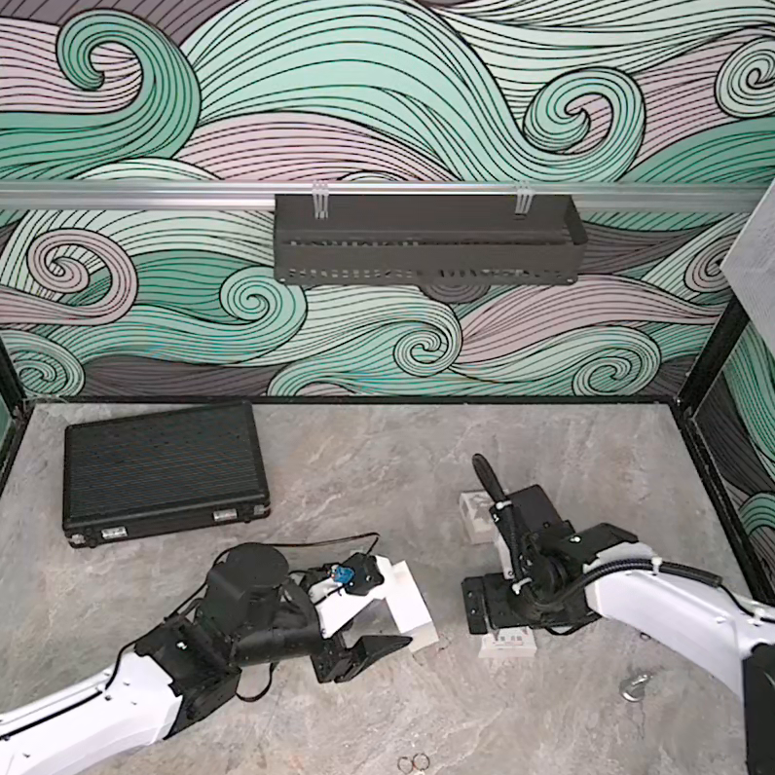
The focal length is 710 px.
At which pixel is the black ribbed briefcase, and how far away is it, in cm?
(145, 474), 104.8 cm
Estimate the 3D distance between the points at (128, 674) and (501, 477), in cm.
72.9
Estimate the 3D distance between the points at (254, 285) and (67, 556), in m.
0.498
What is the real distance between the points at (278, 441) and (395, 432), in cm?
19.9
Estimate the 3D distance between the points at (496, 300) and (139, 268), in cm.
56.2
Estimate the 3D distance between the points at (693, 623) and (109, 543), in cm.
77.8
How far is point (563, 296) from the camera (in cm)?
112.7
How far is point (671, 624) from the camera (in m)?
0.558
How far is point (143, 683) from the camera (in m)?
0.570
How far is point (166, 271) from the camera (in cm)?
109.3
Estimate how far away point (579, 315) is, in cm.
115.9
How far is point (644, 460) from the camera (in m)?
1.168
